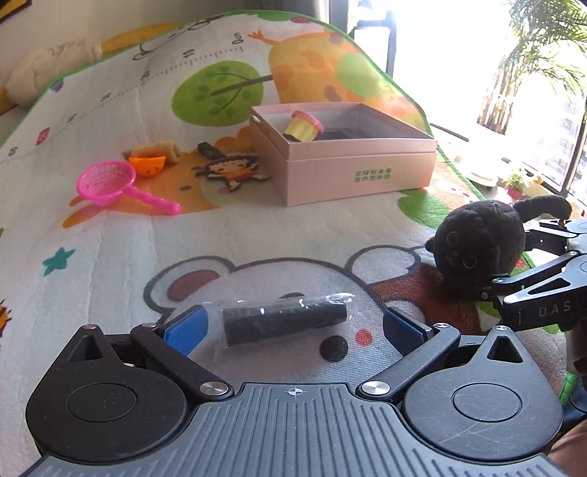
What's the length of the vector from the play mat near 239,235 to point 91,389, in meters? About 0.20 m, straight-line.
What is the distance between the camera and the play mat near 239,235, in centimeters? Depth: 25 cm.
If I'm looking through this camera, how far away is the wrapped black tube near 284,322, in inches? Roughly 5 in from the viewpoint.
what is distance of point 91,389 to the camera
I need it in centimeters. 5 cm from the camera.
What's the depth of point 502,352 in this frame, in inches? I'd estimate 3 in.
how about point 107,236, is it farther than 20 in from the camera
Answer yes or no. No
